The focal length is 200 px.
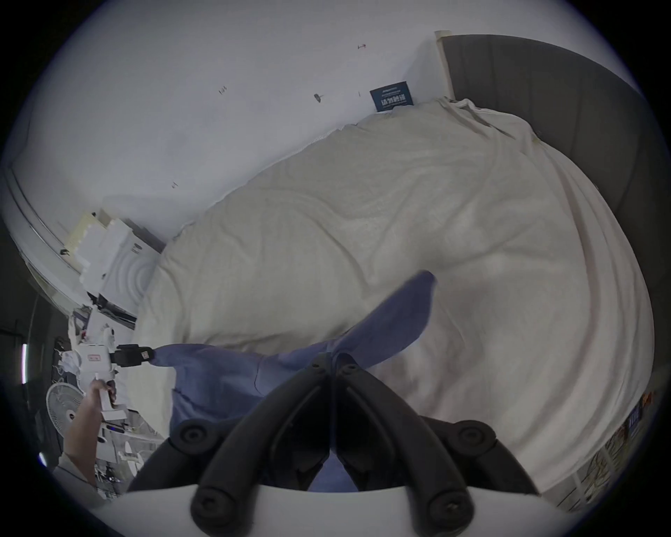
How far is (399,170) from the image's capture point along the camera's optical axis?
401mm

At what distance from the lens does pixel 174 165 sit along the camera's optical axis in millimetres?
789

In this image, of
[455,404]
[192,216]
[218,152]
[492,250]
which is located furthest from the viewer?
[192,216]

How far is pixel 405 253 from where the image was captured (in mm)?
300

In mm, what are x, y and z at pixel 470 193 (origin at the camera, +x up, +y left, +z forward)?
(136, -244, 290)

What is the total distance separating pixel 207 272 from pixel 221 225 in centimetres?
23.5

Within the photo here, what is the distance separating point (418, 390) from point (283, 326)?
0.245 m

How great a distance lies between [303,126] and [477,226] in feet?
2.825

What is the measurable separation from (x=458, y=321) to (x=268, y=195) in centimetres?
65.3

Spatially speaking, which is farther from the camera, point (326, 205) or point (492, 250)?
point (326, 205)

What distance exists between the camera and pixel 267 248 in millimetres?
467

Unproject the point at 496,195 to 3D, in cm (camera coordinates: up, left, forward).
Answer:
(13.0, -28.6, 26.1)

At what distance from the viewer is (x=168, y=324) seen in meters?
0.543

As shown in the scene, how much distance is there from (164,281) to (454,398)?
3.812 feet

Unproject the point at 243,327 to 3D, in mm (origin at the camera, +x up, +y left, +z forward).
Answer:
(-124, 195, 380)

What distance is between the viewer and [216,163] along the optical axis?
0.845 m

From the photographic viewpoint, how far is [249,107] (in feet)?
2.120

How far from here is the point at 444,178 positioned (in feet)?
1.092

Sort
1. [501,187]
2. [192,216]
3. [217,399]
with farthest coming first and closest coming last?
[192,216], [217,399], [501,187]

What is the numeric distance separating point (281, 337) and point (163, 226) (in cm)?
152.5

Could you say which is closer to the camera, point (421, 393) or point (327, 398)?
point (327, 398)

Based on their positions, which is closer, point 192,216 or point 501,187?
point 501,187

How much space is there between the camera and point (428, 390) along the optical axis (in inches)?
7.92
